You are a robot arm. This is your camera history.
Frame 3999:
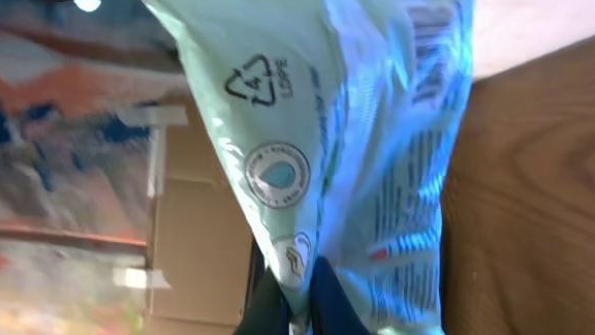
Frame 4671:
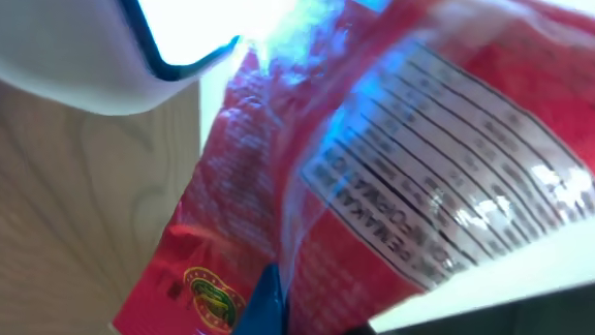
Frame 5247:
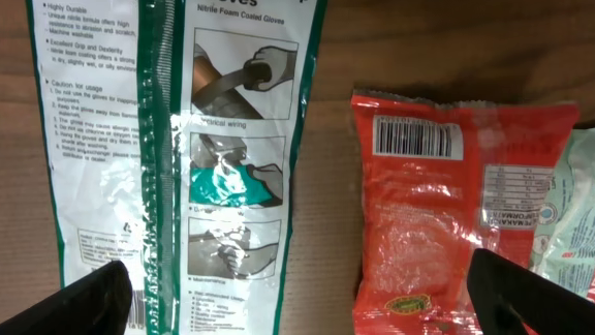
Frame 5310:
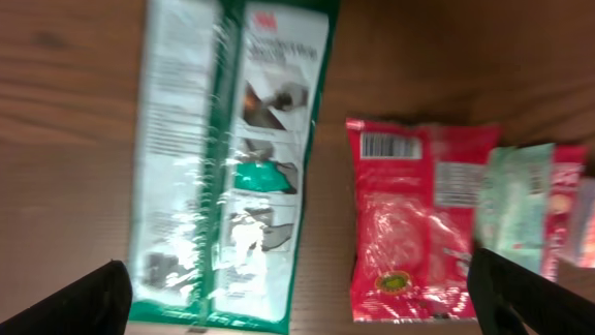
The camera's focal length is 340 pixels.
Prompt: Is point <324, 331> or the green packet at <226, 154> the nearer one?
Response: Closer: the green packet at <226, 154>

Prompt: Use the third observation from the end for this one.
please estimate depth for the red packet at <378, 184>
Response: It's roughly 67 mm from the lens.

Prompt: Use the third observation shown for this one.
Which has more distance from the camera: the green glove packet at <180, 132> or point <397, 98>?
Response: That's point <397, 98>.

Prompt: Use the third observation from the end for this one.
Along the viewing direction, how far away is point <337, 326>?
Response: I'd say 61 mm.

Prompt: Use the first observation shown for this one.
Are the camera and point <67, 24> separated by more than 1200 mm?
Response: no

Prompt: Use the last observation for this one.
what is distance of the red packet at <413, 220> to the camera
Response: Close to 248 mm.

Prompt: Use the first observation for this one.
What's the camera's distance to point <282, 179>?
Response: Close to 79 mm.

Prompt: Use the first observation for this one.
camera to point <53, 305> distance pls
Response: About 919 mm from the camera.

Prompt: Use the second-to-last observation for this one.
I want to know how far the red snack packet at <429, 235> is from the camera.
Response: That's 180 mm.

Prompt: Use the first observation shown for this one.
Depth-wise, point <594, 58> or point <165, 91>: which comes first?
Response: I'd say point <594, 58>.

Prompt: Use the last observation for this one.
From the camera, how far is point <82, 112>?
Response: 251 mm from the camera.

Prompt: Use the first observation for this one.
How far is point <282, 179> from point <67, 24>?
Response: About 1063 mm apart.

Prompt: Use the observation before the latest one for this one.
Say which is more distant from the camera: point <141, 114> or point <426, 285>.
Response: point <426, 285>

